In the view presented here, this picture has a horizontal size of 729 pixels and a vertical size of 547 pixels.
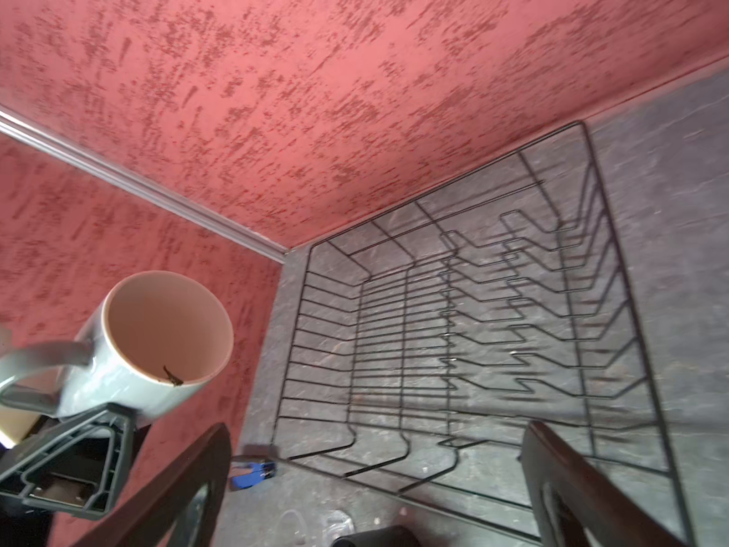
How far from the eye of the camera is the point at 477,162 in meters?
0.522

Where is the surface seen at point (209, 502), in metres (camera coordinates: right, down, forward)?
(-0.043, 0.060, 0.088)

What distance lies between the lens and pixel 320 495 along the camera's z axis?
0.517m

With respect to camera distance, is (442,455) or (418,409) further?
(418,409)

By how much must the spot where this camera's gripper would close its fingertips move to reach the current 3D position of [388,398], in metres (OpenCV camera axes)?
(0.037, 0.133, 0.388)

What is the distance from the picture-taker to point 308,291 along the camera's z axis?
77.1 centimetres

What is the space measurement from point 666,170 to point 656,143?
37 millimetres

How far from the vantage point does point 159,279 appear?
220 mm

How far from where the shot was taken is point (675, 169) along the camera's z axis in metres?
0.316

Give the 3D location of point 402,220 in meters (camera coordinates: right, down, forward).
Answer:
(0.075, -0.099, 0.607)

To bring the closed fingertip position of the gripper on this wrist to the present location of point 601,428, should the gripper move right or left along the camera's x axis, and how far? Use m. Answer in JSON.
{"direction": "right", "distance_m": 0.226}

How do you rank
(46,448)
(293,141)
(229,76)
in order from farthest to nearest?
(293,141) → (229,76) → (46,448)

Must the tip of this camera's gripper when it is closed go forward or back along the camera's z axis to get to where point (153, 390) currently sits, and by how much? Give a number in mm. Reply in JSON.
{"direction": "forward", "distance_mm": 91}

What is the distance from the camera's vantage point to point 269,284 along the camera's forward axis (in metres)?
0.955

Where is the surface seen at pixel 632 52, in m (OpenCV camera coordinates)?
(0.308, -0.238, 0.339)

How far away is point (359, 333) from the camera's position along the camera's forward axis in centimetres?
58.2

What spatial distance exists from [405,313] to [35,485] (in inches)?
16.62

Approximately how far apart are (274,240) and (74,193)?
44.7cm

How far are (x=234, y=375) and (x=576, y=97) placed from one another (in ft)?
2.975

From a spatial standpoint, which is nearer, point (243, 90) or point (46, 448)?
point (46, 448)

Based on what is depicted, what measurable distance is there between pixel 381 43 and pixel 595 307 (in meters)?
0.381

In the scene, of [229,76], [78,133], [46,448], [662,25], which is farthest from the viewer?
[78,133]

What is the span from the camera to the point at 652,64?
1.144ft

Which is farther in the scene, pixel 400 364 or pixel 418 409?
pixel 400 364

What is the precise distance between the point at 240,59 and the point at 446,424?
0.536 m

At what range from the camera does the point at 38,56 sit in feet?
1.539

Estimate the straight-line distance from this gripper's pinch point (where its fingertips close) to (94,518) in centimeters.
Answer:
22.6
